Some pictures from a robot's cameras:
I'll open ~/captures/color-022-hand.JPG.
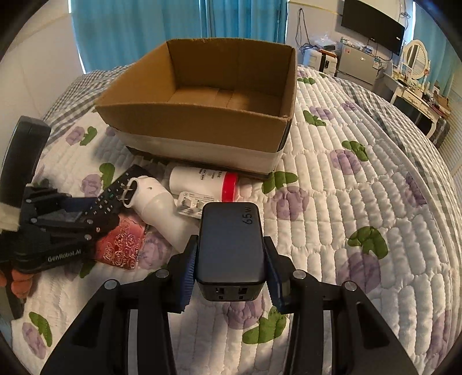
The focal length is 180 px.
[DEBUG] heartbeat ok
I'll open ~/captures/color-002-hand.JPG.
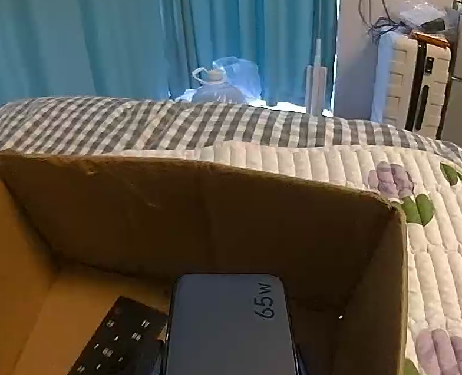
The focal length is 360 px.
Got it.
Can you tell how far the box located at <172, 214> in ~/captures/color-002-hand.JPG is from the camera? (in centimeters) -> 17.7
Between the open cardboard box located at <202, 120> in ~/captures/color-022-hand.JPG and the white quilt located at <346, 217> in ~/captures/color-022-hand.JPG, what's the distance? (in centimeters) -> 16.9
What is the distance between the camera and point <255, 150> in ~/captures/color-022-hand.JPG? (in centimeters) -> 16.2
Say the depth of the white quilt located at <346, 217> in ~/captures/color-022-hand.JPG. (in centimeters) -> 15.8
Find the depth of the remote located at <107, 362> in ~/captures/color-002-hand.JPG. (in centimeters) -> 18.2
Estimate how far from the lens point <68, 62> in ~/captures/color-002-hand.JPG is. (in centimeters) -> 124.8
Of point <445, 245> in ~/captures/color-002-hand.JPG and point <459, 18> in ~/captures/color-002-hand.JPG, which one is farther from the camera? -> point <459, 18> in ~/captures/color-002-hand.JPG
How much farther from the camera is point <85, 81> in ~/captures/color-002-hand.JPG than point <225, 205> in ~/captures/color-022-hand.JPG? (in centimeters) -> 123.8
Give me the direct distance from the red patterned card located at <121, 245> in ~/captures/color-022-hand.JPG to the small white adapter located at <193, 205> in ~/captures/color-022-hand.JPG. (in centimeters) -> 9.8
